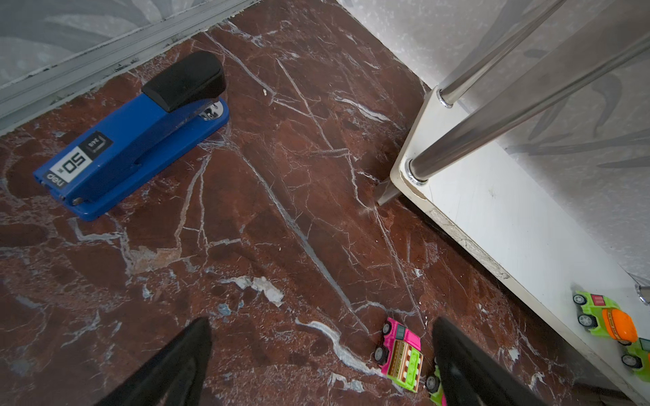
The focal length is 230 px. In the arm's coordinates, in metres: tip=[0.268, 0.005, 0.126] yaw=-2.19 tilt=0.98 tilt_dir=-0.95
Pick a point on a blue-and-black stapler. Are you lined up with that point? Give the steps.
Blue-and-black stapler: pixel (133, 140)
Going straight down, the gripper lands at: (260, 326)
Error right in the picture ≈ -0.110 m
Error up in the picture ≈ 0.112 m
Picture right, in the arm's axes = (cos(yaw), sin(yaw)) = (cos(-2.19), sin(-2.19)) = (-0.580, -0.814)
Picture up, in the arm's axes = (-sin(yaw), cos(yaw)) = (0.814, -0.580)
Move = error right × picture right + error up × picture up = -0.110 × (-0.580, -0.814) + 0.112 × (0.814, -0.580) = (0.155, 0.025) m
New position = tip + move = (0.268, 0.005) + (0.155, 0.025) = (0.423, 0.030) m
Length of the move = √(0.155² + 0.025²) = 0.157 m
Lined up (within 0.02 m)? 0.157 ≥ 0.02, so no
